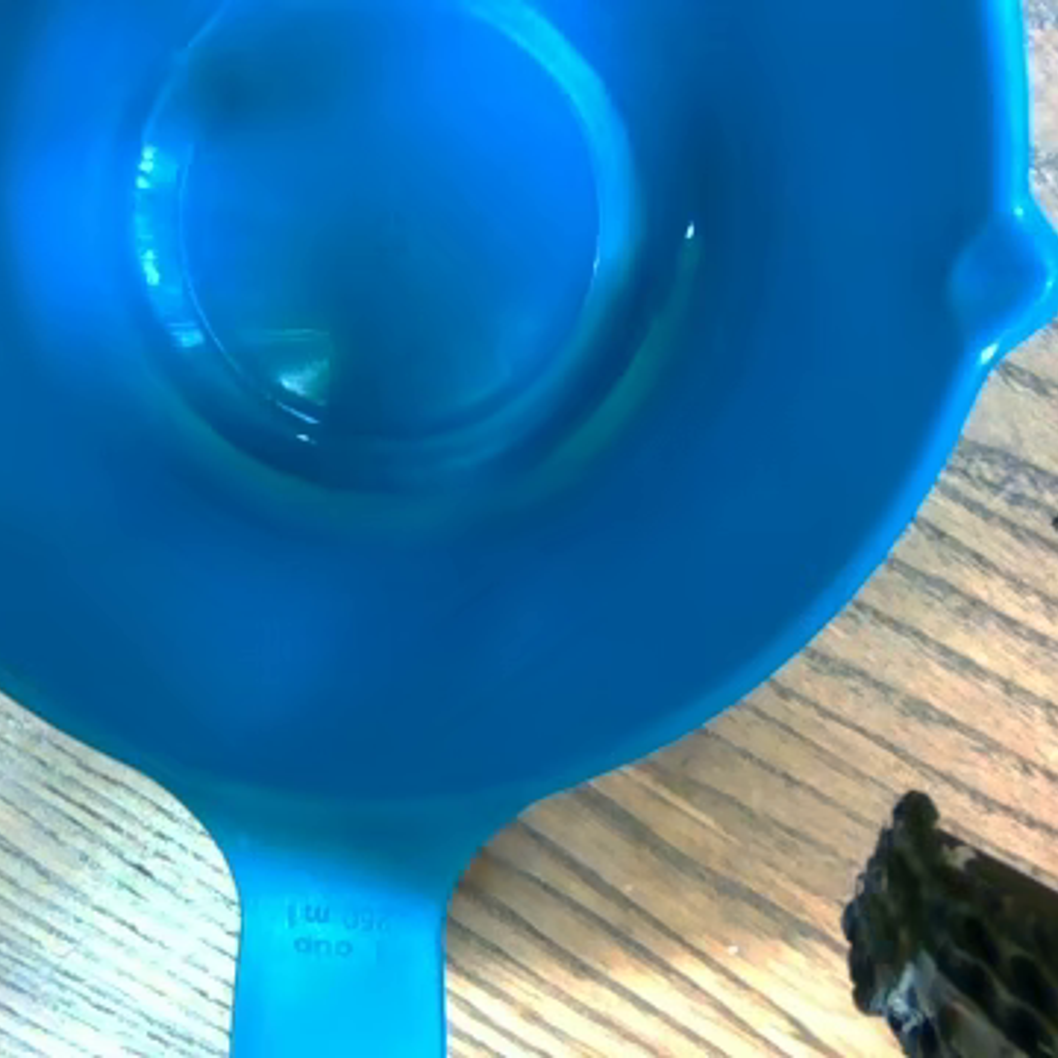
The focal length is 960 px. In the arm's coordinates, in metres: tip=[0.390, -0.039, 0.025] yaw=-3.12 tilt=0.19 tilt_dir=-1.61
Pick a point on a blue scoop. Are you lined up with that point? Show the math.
Blue scoop: at (374, 351)
Going straight down, the gripper lands at: (416, 868)
Error right in the image ≈ -0.006 m
Error up in the image ≈ 0.048 m
Image right, in the arm's axes = (cos(yaw), sin(yaw)) = (cos(-3.12), sin(-3.12)) = (-1.000, -0.022)
Image up, in the arm's axes = (-sin(yaw), cos(yaw)) = (0.022, -1.000)
Move = error right × image right + error up × image up = -0.006 × (-1.000, -0.022) + 0.048 × (0.022, -1.000) = (0.007, -0.048) m
Goal = tip + move = (0.390, -0.039) + (0.007, -0.048) = (0.397, -0.087) m
Length of the move = √(0.007² + (-0.048)²) = 0.049 m
Lined up (within 0.02 m)? 0.049 ≥ 0.02, so no
